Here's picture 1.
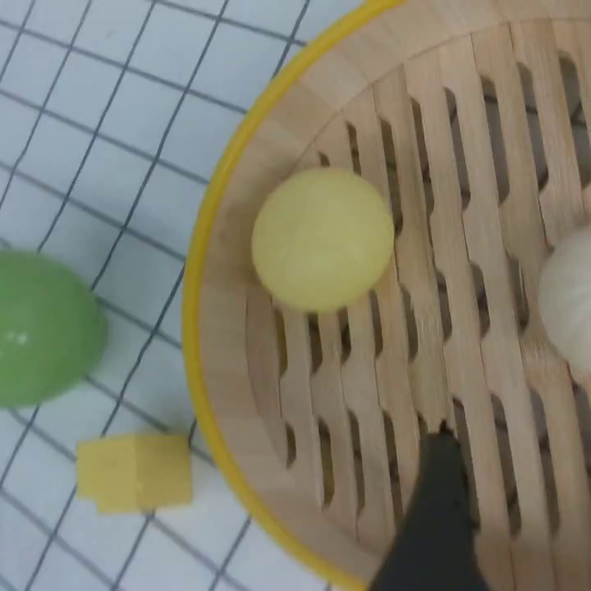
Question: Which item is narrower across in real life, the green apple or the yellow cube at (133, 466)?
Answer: yellow cube

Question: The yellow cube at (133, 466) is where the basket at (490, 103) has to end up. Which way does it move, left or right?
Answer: left

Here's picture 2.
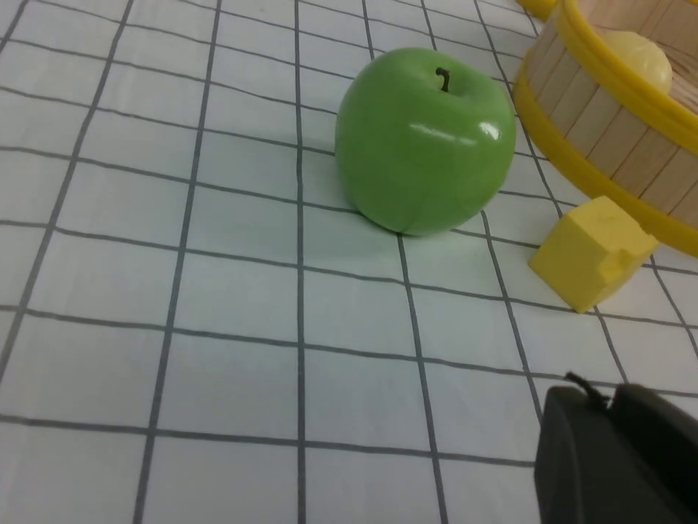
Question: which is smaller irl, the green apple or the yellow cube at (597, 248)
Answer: yellow cube

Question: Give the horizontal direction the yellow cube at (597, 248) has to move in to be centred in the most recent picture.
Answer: left

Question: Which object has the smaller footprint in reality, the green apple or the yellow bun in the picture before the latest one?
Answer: yellow bun

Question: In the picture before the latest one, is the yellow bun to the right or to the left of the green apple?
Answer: right

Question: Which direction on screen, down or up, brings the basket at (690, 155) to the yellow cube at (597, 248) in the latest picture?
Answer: down

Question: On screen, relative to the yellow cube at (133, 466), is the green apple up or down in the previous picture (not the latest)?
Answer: up

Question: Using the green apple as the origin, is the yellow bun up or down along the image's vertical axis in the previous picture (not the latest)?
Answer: up

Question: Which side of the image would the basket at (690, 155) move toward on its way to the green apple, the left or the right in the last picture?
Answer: left

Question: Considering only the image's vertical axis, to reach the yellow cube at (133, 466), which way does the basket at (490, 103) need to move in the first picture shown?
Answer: down

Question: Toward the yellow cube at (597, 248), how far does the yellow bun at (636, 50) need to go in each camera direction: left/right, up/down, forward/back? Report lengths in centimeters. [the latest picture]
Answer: 5.4 left, then 11.5 down, then 8.6 back

